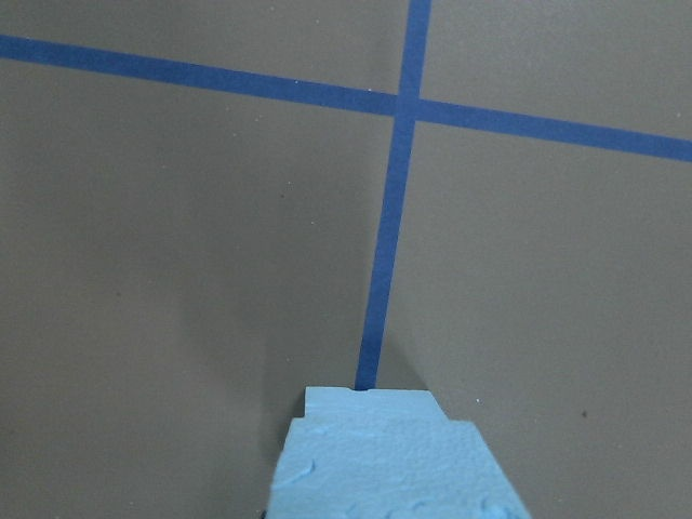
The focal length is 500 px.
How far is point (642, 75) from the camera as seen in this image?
23.5 centimetres

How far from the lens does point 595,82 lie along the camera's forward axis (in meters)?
0.23

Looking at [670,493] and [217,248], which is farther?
[670,493]

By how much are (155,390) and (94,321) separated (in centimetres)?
4.3

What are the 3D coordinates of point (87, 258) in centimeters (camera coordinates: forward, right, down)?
(23.0, -11.9, -0.1)

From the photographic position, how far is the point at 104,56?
8.70 inches

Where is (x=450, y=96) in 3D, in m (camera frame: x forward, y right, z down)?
(0.231, 0.048, -0.076)

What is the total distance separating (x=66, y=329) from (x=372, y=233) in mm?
149

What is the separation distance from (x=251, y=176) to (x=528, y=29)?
0.14 m

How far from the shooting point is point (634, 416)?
25.3 cm

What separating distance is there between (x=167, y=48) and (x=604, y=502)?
1.007 feet

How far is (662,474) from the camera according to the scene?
25.7 centimetres

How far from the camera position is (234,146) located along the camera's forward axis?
8.99 inches

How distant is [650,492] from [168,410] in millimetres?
248

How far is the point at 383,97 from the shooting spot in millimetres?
230

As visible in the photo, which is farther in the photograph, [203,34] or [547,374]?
[547,374]

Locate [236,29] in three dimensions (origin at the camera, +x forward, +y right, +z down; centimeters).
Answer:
(22.3, -4.9, -10.3)

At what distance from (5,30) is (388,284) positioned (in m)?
0.20

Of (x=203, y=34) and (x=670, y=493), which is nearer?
(x=203, y=34)

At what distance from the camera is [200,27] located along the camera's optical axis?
0.22 m

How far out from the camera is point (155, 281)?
233 millimetres
